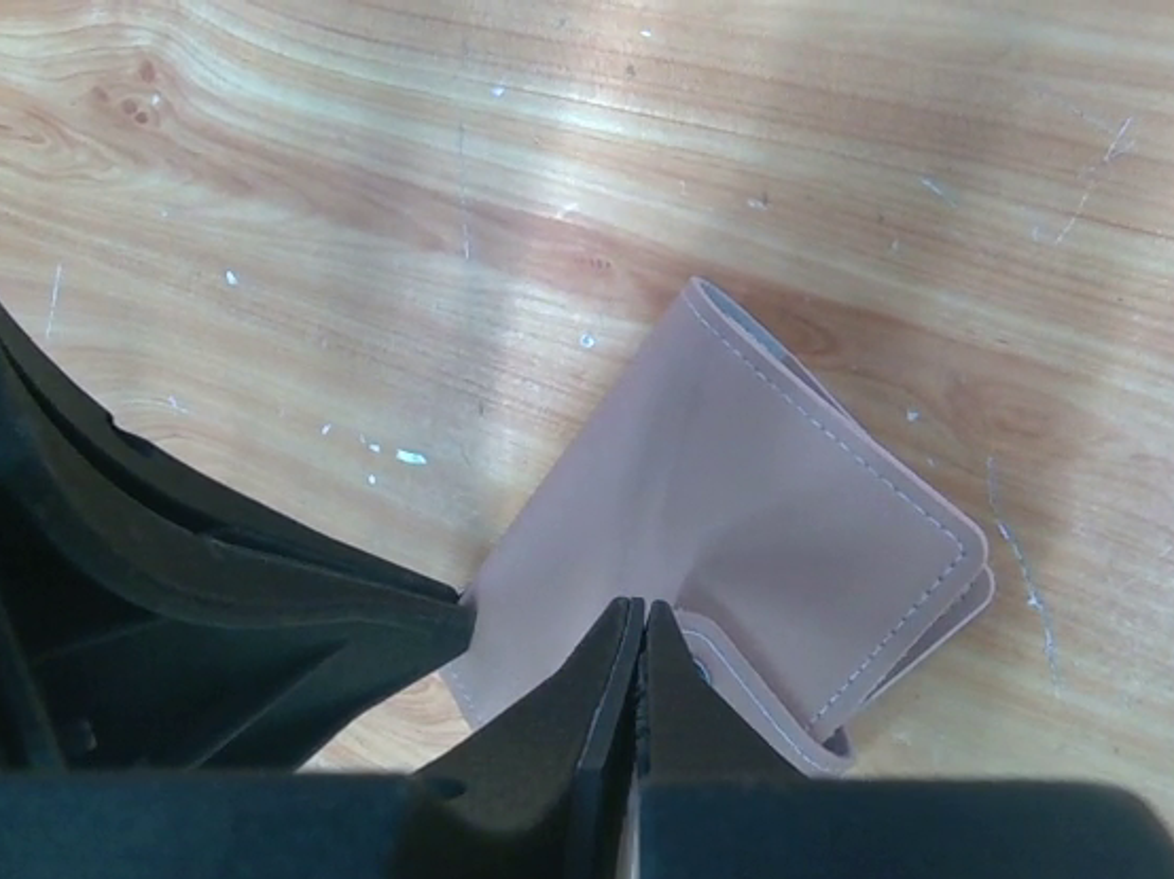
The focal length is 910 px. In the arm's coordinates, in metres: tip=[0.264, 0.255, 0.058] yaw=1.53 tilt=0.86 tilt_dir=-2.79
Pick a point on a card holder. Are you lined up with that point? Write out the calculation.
Card holder: at (725, 503)
Spot straight below the gripper: (728, 582)
Offset right in the picture ≈ 0.007 m
Offset up in the picture ≈ 0.018 m
Picture right, in the arm's axes = (cos(yaw), sin(yaw)) = (cos(1.53), sin(1.53)) = (0.041, 0.999)
Picture up, in the arm's axes = (-sin(yaw), cos(yaw)) = (-0.999, 0.041)
Move = offset right × picture right + offset up × picture up = 0.007 × (0.041, 0.999) + 0.018 × (-0.999, 0.041) = (-0.018, 0.008) m
New position = tip + move = (0.264, 0.255) + (-0.018, 0.008) = (0.246, 0.263) m
Distance to move = √((-0.018)² + 0.008²) = 0.01970 m
Lined up (within 0.02 m)? 0.01970 < 0.02, so yes
